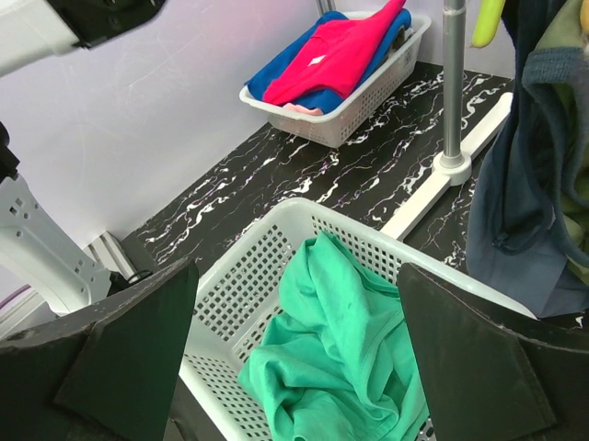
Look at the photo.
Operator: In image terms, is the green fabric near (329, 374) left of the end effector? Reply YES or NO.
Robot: NO
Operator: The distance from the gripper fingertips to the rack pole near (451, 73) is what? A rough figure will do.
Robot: about 40 cm
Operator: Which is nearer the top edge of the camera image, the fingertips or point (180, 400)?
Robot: the fingertips
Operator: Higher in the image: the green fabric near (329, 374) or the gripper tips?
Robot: the gripper tips
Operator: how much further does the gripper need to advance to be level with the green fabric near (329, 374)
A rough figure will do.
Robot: about 3 cm
